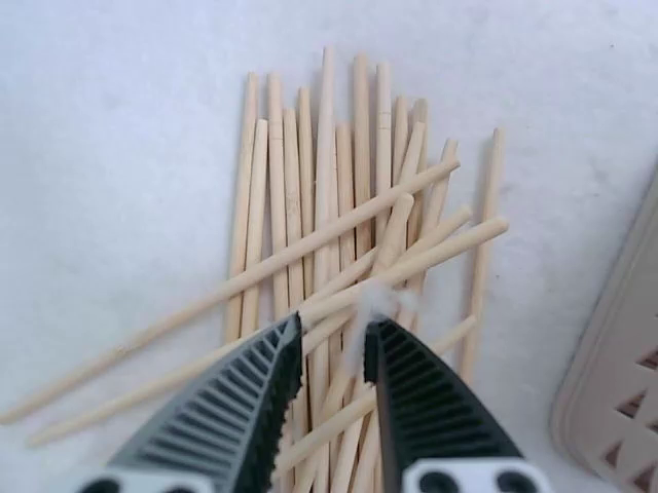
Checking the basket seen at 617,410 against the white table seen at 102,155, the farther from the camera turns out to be the white table.
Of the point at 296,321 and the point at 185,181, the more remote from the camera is the point at 185,181.
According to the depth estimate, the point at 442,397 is 3.7 inches from the camera.
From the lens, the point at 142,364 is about 6.9 inches away.
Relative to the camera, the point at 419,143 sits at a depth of 6.6 inches.
